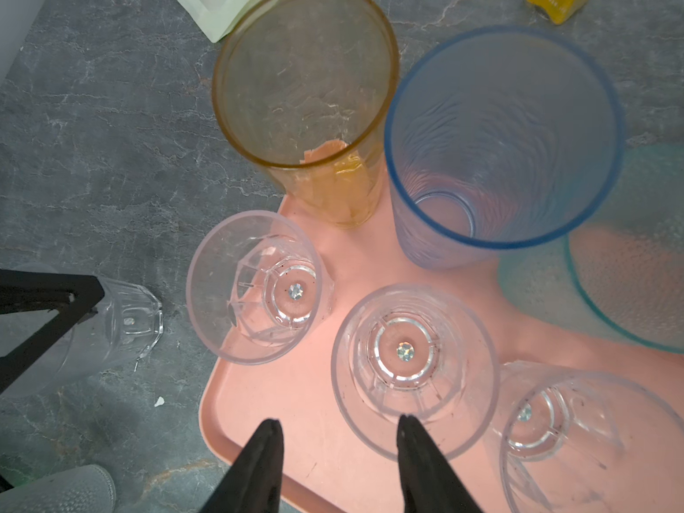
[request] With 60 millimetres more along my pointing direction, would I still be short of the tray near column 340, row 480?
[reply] Yes.
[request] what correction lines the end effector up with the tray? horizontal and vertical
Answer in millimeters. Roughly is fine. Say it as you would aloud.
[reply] Right: four millimetres; down: one hundred sixty millimetres.
